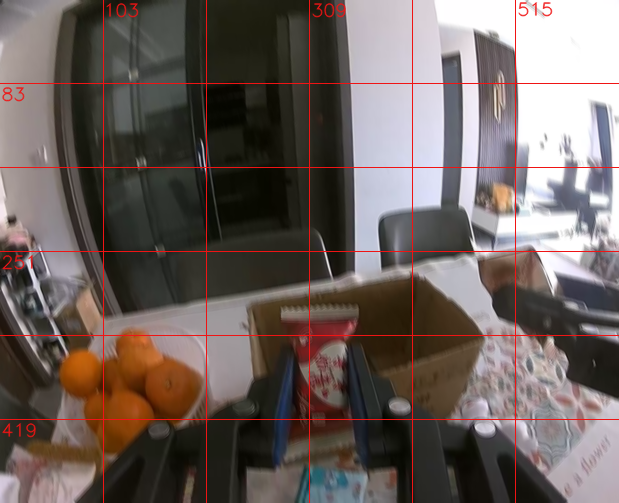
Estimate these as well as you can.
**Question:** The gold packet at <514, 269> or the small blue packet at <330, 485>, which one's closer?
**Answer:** The gold packet.

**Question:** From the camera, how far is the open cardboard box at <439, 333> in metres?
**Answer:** About 0.326 m.

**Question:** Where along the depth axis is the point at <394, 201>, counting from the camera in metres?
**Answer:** About 1.548 m.

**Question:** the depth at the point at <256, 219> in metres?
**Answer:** About 1.769 m.

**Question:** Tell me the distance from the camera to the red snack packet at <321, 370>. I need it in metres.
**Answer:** About 0.099 m.

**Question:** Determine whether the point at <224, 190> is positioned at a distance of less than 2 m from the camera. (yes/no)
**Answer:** Yes.

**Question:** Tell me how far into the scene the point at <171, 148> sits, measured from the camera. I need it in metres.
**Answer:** About 1.263 m.

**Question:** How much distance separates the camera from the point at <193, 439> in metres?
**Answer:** About 0.060 m.

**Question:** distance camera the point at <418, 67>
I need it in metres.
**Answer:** About 1.260 m.

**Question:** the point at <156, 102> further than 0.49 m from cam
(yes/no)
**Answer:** Yes.

